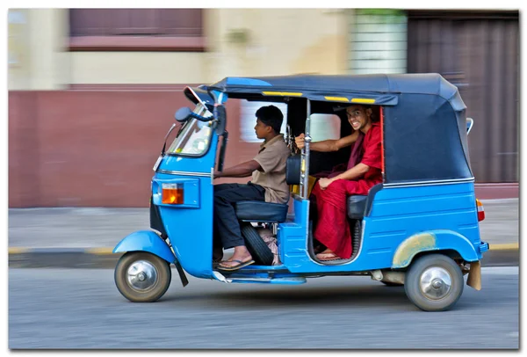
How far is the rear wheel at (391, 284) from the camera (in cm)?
700.4
